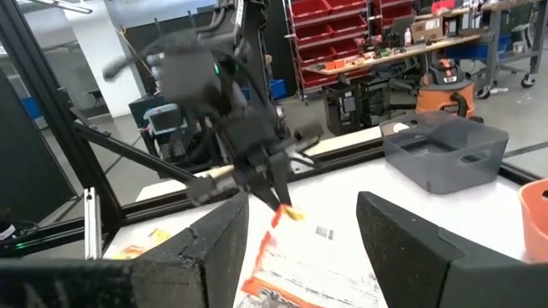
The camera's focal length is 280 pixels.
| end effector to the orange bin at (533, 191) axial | 18.5 centimetres. |
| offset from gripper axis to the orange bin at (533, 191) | Right 28.5 centimetres, then down 9.2 centimetres. |
